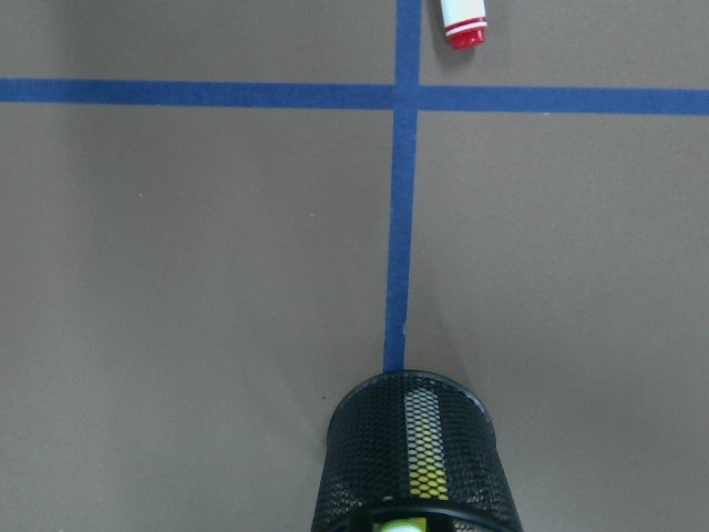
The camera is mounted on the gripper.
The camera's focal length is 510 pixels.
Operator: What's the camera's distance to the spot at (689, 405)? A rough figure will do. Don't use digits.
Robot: Ten inches.
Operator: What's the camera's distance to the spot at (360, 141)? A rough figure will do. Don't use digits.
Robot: Nine inches.
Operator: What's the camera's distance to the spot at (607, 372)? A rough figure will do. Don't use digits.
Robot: Nine inches.
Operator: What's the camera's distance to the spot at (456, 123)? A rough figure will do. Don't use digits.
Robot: Eight inches.
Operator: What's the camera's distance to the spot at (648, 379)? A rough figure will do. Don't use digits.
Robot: Nine inches.
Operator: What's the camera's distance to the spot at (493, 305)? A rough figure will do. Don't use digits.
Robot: Nine inches.
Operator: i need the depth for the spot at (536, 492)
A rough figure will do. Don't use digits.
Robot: Ten inches.
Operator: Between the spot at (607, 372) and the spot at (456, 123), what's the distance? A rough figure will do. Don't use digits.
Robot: Five inches.
